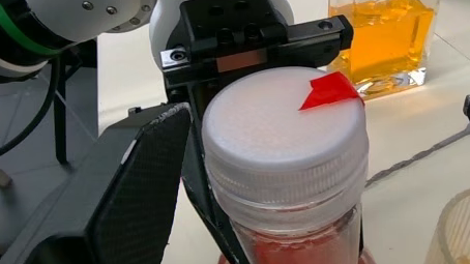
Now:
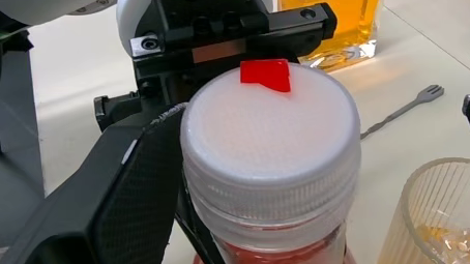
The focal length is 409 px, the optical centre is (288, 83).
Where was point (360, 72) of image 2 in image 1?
[408, 100]
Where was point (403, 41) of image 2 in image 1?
[454, 71]
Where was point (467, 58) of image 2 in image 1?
out of view
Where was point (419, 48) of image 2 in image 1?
out of view
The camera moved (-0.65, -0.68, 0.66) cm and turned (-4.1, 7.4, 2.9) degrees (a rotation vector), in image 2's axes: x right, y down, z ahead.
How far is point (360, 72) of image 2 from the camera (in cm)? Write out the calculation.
In image 1: (408, 100)
Lens distortion: small
Corrected for the turn = (408, 100) rotated by (4.1, -7.4, -2.9) degrees = (352, 66)
Shift in x = 352 − 360 = -8 px, too small to triangulate
Estimated depth ≈ 40.6 cm
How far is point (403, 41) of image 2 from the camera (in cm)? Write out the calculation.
In image 1: (454, 71)
Lens distortion: small
Corrected for the turn = (454, 71) rotated by (4.1, -7.4, -2.9) degrees = (394, 36)
Shift in x = 394 − 403 = -9 px, too small to triangulate
Estimated depth ≈ 44.9 cm
